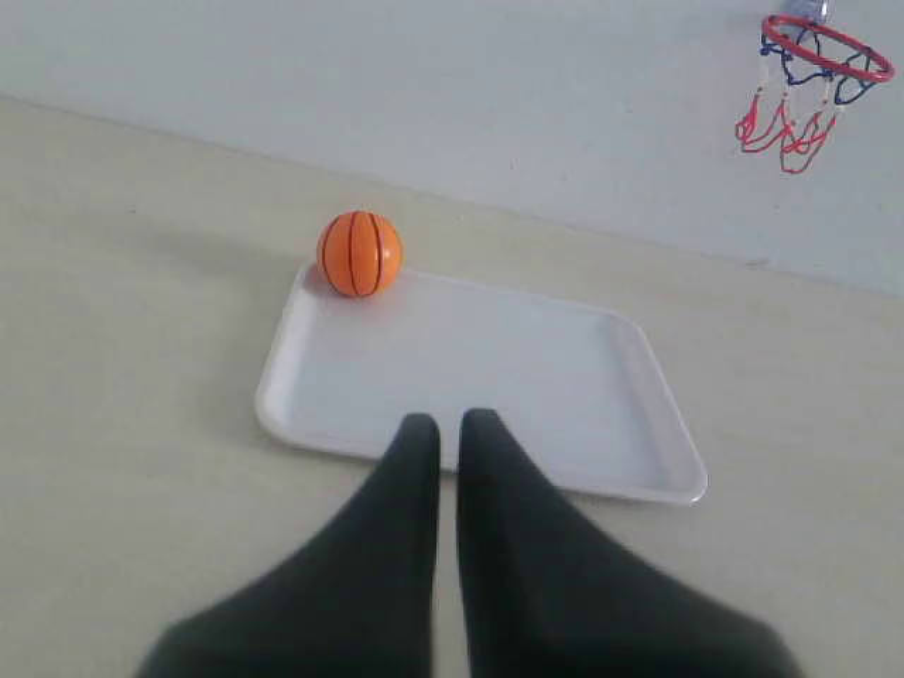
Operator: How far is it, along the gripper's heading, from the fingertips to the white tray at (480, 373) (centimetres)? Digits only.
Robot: 30.9
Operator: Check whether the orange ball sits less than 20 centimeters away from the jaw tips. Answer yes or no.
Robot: no
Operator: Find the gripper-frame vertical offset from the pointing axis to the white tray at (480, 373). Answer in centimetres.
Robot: 12.8 down
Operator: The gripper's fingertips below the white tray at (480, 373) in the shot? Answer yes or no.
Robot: yes
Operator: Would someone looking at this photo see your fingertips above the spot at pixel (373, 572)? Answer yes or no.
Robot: yes
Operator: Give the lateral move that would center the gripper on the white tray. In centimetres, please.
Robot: 1.9 right
